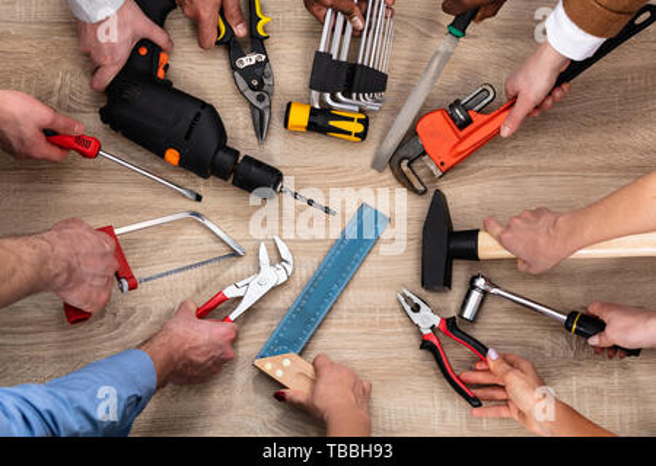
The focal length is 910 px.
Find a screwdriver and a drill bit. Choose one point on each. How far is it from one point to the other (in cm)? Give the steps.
Screwdriver: at (95, 150), depth: about 110.5 cm
Drill bit: at (306, 201), depth: about 116.8 cm
Difference across the image: about 26.2 cm
Depth difference = 116.8 - 110.5 = 6.3 cm
Straight-line distance = sqrt(difference across the image^2 + depth difference^2) = sqrt(26.2^2 + 6.3^2) = 26.9 cm
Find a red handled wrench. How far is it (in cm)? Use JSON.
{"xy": [254, 283], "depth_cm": 114.1}
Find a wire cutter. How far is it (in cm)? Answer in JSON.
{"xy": [435, 344], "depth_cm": 113.6}
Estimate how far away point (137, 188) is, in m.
1.163
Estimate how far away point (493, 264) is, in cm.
117.1
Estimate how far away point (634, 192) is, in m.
0.986
